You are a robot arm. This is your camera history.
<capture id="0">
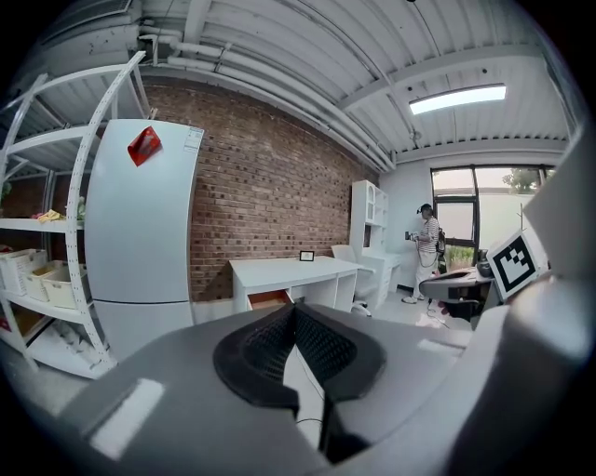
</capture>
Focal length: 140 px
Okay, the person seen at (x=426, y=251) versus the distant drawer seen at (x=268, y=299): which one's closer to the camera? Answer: The distant drawer is closer to the camera.
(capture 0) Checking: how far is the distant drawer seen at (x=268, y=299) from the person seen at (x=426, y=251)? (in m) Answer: My estimate is 2.68 metres.
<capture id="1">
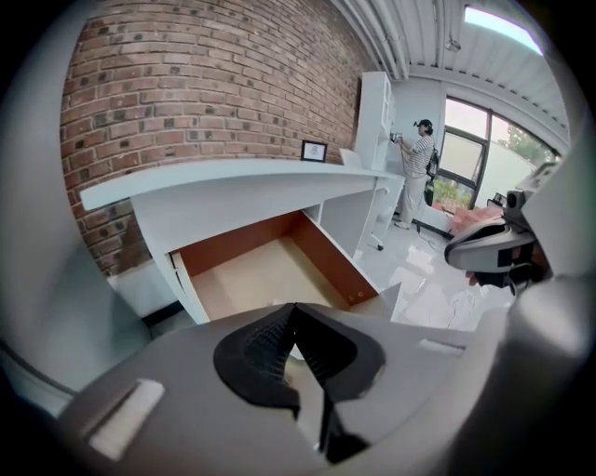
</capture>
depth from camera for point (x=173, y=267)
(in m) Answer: Its depth is about 0.15 metres.
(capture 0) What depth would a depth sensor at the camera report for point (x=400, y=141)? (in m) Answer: It's 2.15 metres away.
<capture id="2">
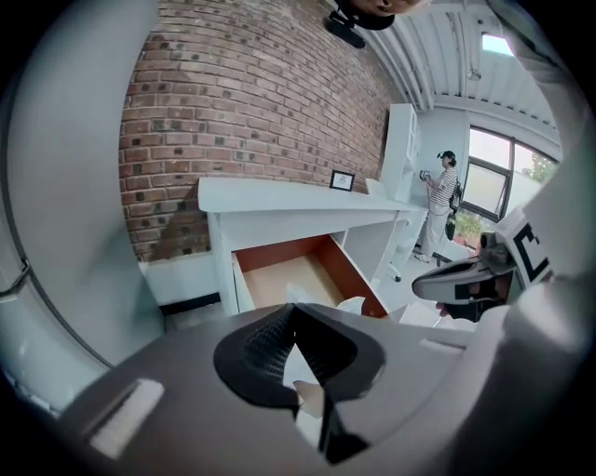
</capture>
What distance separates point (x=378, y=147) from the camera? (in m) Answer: Looks like 1.37 metres.
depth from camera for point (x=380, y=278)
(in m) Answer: It's about 1.11 metres away.
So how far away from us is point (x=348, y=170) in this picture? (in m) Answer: Estimated at 1.18 metres.
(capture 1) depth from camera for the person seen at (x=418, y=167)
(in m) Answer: Close to 1.83 metres.
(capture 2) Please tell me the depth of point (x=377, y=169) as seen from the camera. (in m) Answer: Its depth is about 1.53 metres.
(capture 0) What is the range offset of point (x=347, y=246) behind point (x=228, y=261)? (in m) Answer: By about 0.83 metres.
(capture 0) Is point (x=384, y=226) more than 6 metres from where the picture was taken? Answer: No
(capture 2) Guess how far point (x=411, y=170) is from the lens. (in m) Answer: Close to 1.65 metres.
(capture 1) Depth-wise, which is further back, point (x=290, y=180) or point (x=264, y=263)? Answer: Probably point (x=264, y=263).
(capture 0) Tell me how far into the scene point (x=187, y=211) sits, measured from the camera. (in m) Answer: About 0.53 metres.
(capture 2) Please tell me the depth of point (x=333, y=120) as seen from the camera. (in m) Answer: Its depth is about 0.85 metres.
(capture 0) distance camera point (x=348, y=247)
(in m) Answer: Somewhere near 2.05 metres.
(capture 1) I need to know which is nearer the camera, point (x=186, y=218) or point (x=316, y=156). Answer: I'd say point (x=186, y=218).
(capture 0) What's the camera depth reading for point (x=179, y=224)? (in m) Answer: It's roughly 0.51 metres from the lens.
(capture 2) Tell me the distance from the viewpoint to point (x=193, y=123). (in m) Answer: About 0.42 metres from the camera.
